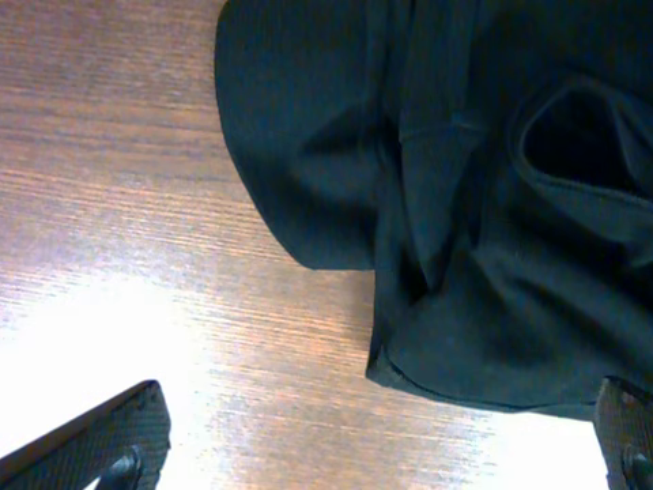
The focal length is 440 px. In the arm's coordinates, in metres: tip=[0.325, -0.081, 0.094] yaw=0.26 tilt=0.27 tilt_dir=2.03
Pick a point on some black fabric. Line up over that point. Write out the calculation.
Black fabric: pixel (542, 155)
Going straight down, the gripper lands at: (393, 290)
Offset right in the image: about 0.048 m
Offset up in the image: about 0.053 m
Image right, in the arm's axes = (cos(yaw), sin(yaw)) = (cos(0.26), sin(0.26)) = (0.966, 0.257)
Image up, in the arm's axes = (-sin(yaw), cos(yaw)) = (-0.257, 0.966)
Move = offset right * image right + offset up * image up = 0.048 * (0.966, 0.257) + 0.053 * (-0.257, 0.966) = (0.033, 0.064) m
Target = tip + move = (0.325, -0.081) + (0.033, 0.064) = (0.358, -0.017) m
Distance to move = sqrt(0.033^2 + 0.064^2) = 0.072 m
Lined up to begin with (within 0.02 m)? 0.072 >= 0.02, so no
